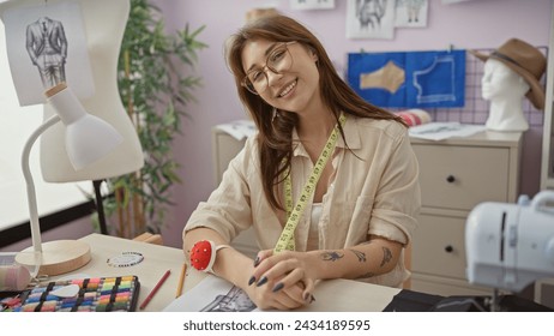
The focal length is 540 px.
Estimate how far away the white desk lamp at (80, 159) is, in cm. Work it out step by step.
Edges: (79, 101), (32, 278)
Actual size across the line of sight ≈ 36.5 cm
Apparent size = √((79 - 32)² + (278 - 101)²) = 183 px
Depth = focal length · actual size / apparent size = 540 · 36.5 / 183 = 107.7 cm
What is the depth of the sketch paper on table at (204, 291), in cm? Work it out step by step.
Edges: (164, 307), (256, 307)
Actual size across the line of sight ≈ 17.6 cm
Apparent size = 256 - 164 = 92 px
Depth = focal length · actual size / apparent size = 540 · 17.6 / 92 = 103.3 cm
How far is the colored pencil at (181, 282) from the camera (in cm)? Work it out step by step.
Edges: (185, 263), (178, 297)
Actual size across the line of sight ≈ 7.3 cm
Apparent size = √((185 - 178)² + (297 - 263)²) = 35 px
Depth = focal length · actual size / apparent size = 540 · 7.3 / 35 = 112.6 cm
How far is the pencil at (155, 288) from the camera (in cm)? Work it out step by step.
Edges: (170, 270), (140, 310)
Actual size across the line of sight ≈ 10.0 cm
Apparent size = √((170 - 140)² + (310 - 270)²) = 50 px
Depth = focal length · actual size / apparent size = 540 · 10.0 / 50 = 108.0 cm
